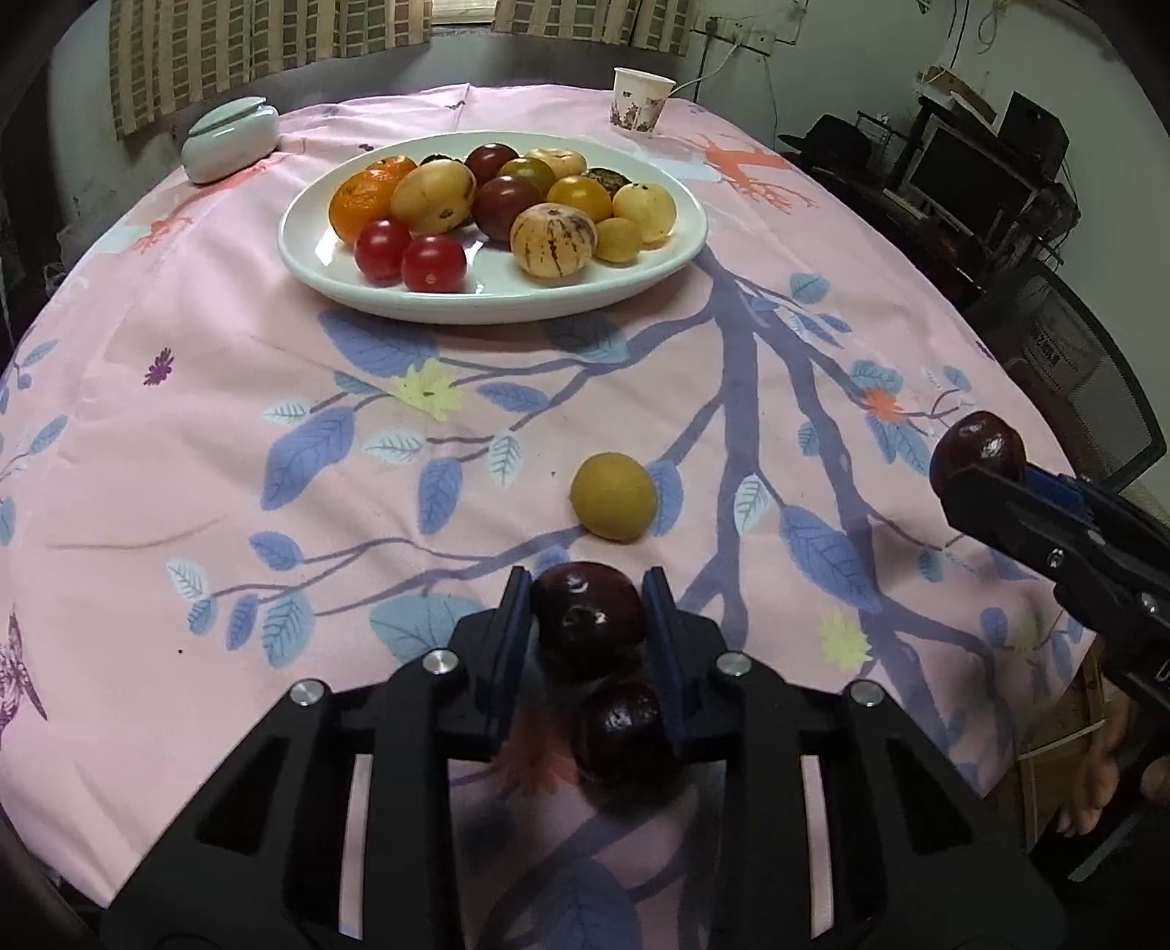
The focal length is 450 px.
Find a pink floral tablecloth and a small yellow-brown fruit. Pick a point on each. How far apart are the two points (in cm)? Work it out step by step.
Pink floral tablecloth: pixel (219, 454), depth ≈ 13.7 cm
Small yellow-brown fruit: pixel (612, 495), depth ≈ 13.1 cm
Offset across the image ≈ 15.7 cm
Depth offset = 13.7 - 13.1 = 0.6 cm
Straight-line distance = sqrt(offset across the image^2 + depth offset^2) = sqrt(15.7^2 + 0.6^2) = 15.7 cm
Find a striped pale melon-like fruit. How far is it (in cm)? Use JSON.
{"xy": [553, 242], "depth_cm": 18.8}
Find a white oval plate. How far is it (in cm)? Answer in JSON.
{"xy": [658, 270], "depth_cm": 18.3}
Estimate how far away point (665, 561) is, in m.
0.144
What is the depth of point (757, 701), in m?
0.067
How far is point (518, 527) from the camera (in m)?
0.142
